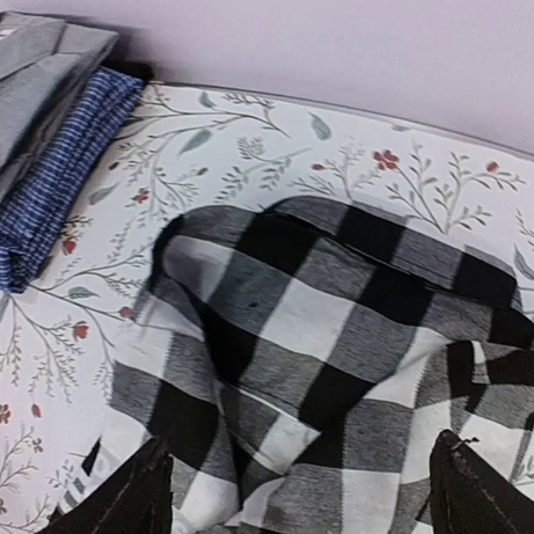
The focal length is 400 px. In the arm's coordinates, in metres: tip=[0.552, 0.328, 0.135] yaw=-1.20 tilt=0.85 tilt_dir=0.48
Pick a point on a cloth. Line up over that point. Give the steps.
Cloth: at (6, 258)
Spot straight below the gripper: (328, 432)
Gap right in the picture ≈ -0.222 m
Gap up in the picture ≈ 0.106 m
Picture right, in the arm's axes = (cos(yaw), sin(yaw)) = (cos(-1.20), sin(-1.20)) = (0.362, -0.932)
Picture up, in the arm's axes = (-sin(yaw), cos(yaw)) = (0.932, 0.362)
Move = gap right × picture right + gap up × picture up = -0.222 × (0.362, -0.932) + 0.106 × (0.932, 0.362) = (0.018, 0.245) m
New position = tip + move = (0.552, 0.328) + (0.018, 0.245) = (0.570, 0.573) m
Distance to move = √(0.018² + 0.245²) = 0.246 m
Lined up before the move (within 0.02 m)? 0.246 ≥ 0.02, so no
